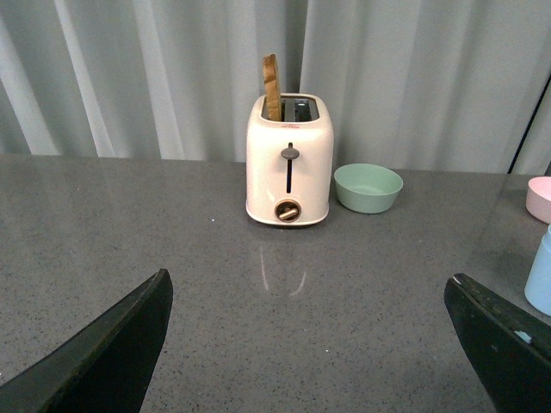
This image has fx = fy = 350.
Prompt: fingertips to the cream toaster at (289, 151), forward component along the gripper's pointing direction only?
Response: 357 millimetres forward.

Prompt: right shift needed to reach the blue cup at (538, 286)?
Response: yep

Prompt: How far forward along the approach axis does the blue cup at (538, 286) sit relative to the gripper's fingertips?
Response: About 232 millimetres, forward only.

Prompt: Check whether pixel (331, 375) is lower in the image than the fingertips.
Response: Yep.

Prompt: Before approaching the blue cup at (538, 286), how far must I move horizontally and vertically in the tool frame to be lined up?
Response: It's 309 millimetres right and 214 millimetres down.

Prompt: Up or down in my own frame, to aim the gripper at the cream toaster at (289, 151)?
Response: Shift down.

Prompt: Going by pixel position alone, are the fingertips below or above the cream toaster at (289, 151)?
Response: The fingertips appear below the cream toaster at (289, 151) in the photo.

